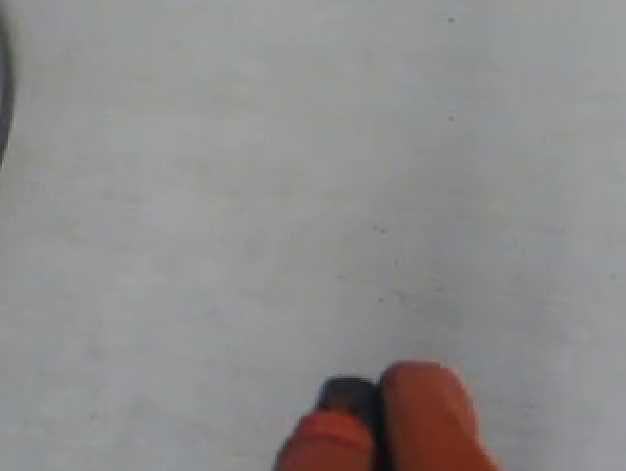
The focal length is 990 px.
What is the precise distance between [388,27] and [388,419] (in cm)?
33.4

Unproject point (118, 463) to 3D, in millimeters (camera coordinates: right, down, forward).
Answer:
(-72, 85, 383)

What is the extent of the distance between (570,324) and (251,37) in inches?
7.22

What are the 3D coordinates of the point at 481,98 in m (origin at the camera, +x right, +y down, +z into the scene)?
(0.068, -0.056, 0.398)

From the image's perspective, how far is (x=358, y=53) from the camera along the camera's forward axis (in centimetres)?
41.7

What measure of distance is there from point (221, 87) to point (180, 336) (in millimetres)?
108

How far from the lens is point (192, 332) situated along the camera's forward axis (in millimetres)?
394

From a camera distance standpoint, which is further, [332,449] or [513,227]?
[513,227]

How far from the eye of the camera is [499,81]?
399 mm

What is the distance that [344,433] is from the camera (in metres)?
0.101

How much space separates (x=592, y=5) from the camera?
400mm

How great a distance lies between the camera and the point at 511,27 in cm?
40.5

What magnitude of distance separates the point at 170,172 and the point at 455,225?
0.122 meters

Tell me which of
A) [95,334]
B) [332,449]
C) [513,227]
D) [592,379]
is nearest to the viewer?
[332,449]

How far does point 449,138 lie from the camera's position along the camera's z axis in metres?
0.396

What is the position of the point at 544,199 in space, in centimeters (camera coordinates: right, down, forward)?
(8.9, -1.4, 37.9)

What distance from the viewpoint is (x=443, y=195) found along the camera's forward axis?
0.389 metres

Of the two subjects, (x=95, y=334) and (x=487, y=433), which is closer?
(x=487, y=433)

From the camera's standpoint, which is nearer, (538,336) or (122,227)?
(538,336)

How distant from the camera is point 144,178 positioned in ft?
1.380

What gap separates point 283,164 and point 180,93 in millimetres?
59

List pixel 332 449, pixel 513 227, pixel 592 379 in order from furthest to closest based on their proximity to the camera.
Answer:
pixel 513 227 > pixel 592 379 > pixel 332 449

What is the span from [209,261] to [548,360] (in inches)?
5.43
